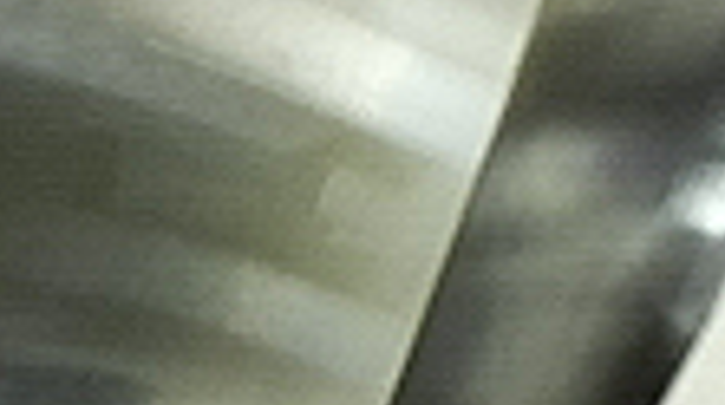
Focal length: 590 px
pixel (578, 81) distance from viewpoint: 127 mm
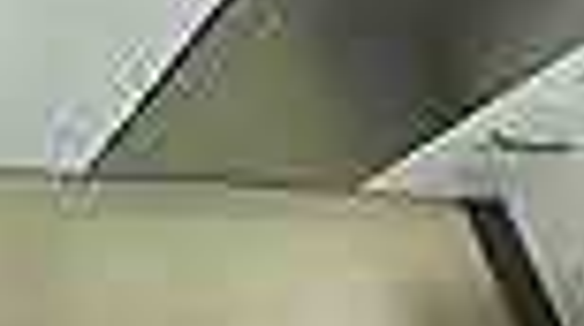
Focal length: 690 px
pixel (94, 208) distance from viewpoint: 1202 mm
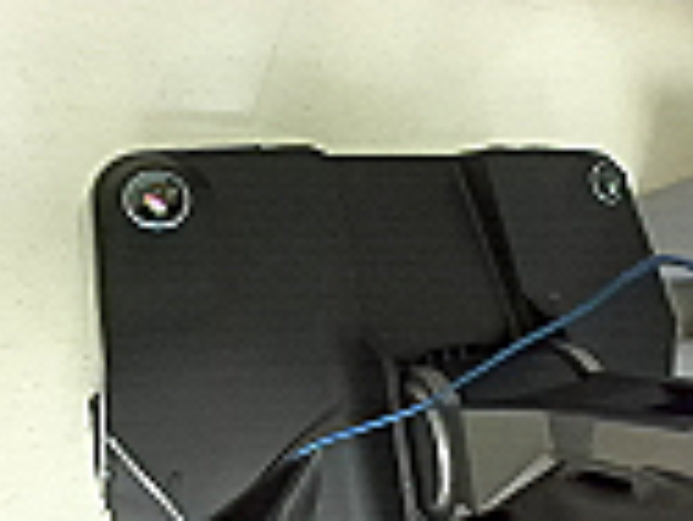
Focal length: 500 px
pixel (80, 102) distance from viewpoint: 741 mm
